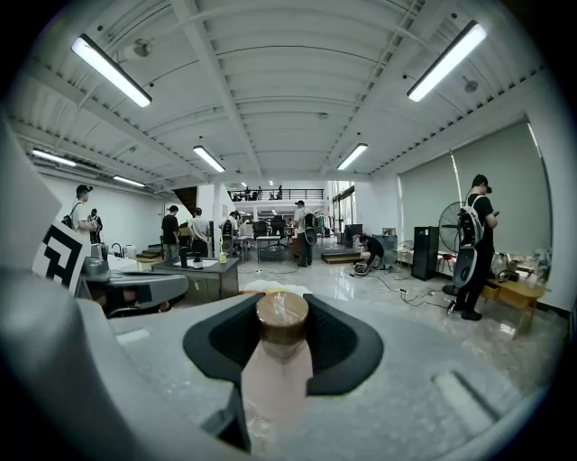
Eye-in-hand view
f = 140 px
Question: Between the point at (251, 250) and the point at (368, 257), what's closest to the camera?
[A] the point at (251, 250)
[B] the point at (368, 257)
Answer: B

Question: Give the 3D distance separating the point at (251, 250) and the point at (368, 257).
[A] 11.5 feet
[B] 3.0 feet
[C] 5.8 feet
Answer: A

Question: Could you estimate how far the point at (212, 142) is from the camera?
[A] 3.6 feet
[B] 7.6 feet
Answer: B

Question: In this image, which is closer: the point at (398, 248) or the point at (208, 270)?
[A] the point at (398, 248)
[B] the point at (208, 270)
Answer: B

